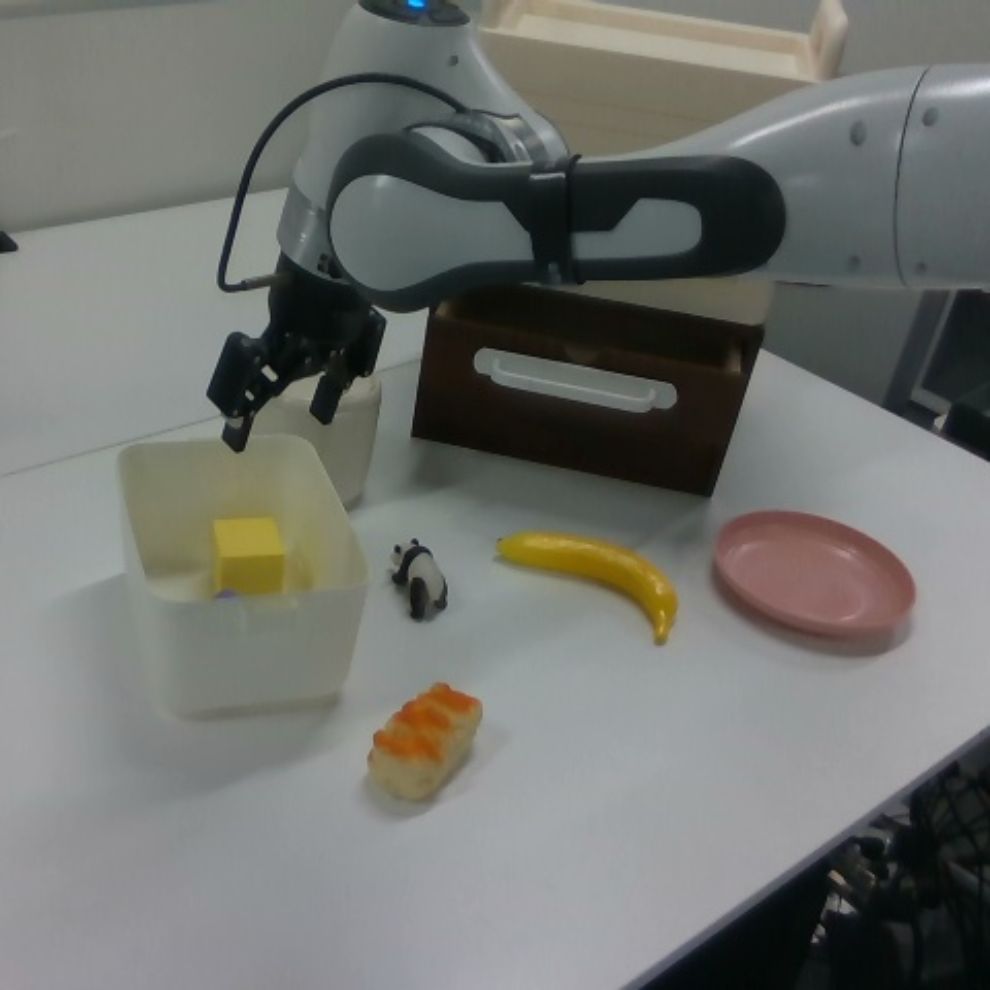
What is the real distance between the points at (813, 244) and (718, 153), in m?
0.065
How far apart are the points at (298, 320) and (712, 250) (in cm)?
33.5
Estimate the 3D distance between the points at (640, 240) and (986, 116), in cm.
16.2
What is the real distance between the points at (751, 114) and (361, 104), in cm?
24.0
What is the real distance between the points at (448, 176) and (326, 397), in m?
0.348
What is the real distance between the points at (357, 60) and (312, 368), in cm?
25.0
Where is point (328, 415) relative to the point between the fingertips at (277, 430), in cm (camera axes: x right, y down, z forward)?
4.1, -1.2, 1.6
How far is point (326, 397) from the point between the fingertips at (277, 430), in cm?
4.9
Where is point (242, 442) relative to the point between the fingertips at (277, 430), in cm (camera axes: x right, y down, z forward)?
-2.5, 1.1, -4.1
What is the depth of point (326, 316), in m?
0.877
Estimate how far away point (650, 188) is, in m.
0.627
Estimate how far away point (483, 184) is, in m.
0.667
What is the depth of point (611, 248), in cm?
64.7
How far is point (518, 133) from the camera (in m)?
0.749
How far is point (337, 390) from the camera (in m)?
0.993
